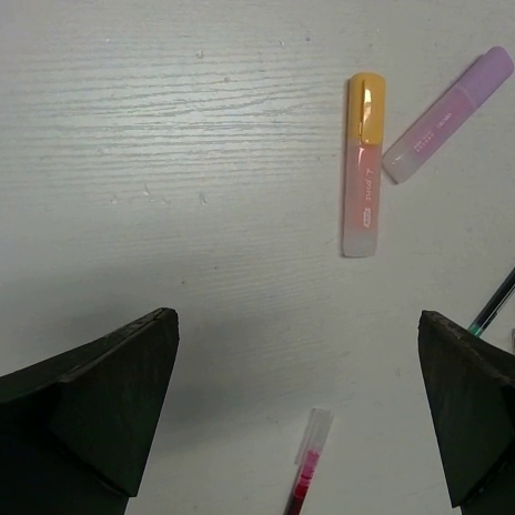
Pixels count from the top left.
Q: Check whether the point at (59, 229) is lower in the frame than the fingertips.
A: no
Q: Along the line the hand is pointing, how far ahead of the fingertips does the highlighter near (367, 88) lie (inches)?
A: 7.1
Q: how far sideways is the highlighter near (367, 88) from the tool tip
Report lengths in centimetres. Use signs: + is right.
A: 3.9
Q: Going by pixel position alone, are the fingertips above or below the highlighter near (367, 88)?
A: below
